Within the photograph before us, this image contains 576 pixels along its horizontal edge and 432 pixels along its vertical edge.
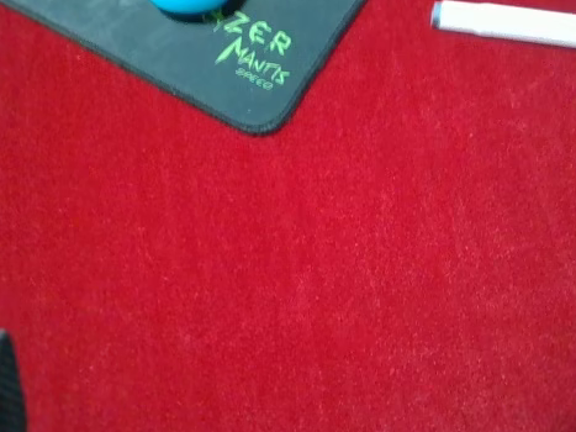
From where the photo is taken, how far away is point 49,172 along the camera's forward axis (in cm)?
41.4

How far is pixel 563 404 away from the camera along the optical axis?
37.7 cm

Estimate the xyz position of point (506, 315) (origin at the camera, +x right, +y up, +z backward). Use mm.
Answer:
(115, -52, -394)

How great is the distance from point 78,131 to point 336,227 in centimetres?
15.4

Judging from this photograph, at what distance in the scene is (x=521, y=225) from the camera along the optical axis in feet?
1.349

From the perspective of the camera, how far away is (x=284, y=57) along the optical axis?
440 millimetres

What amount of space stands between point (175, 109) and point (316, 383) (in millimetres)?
173

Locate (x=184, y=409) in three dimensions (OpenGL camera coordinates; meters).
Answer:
(-0.051, -0.095, -0.374)

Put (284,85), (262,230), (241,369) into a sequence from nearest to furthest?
(241,369) → (262,230) → (284,85)

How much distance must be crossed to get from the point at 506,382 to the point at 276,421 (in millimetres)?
118

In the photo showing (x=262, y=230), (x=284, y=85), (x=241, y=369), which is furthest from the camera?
(x=284, y=85)

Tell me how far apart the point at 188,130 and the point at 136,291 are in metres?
0.096

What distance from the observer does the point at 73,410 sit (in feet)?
0.350

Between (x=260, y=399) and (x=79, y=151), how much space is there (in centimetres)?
16.8

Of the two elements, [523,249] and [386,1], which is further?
[386,1]

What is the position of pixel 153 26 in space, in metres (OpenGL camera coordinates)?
(-0.080, 0.113, -0.445)

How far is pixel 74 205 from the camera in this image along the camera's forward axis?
408 mm

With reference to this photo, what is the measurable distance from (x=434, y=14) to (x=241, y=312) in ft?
0.692

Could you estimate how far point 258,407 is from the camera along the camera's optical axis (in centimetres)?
37.5

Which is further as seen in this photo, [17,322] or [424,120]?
[424,120]

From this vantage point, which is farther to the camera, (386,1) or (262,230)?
(386,1)

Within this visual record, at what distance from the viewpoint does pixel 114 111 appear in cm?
42.8

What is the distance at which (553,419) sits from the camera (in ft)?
1.234
